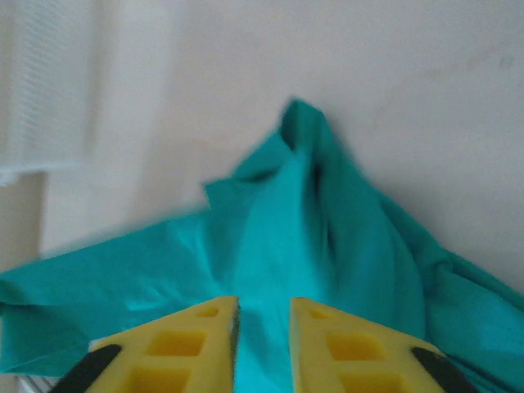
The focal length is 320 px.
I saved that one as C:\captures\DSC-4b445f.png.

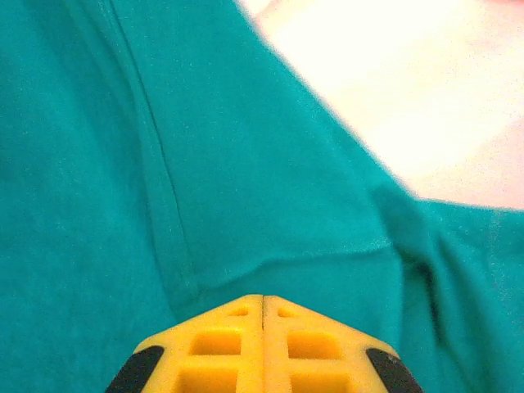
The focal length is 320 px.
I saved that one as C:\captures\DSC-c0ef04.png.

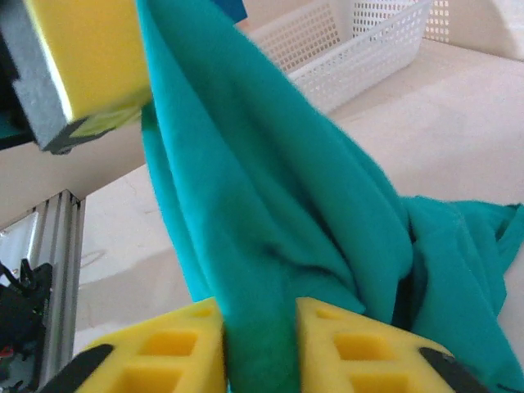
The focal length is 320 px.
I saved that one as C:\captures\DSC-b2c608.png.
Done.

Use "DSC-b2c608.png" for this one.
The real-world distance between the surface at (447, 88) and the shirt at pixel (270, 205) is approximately 49.2 cm.
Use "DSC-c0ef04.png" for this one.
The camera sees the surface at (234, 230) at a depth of 22.0 cm.
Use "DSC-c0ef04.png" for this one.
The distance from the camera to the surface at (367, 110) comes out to 34.5 cm.
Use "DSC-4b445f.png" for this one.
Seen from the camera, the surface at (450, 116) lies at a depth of 21.8 cm.
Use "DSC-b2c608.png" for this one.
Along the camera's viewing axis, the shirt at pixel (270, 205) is 8.9 cm out.
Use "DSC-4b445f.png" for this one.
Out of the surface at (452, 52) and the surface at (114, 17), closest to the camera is the surface at (452, 52).
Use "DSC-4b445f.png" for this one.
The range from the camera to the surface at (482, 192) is 20.6 cm.
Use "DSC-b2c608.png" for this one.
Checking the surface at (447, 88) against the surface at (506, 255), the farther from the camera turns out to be the surface at (447, 88).
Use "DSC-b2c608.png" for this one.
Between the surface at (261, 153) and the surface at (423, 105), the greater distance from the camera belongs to the surface at (423, 105).
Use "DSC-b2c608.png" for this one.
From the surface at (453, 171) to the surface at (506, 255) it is 12.0 cm.
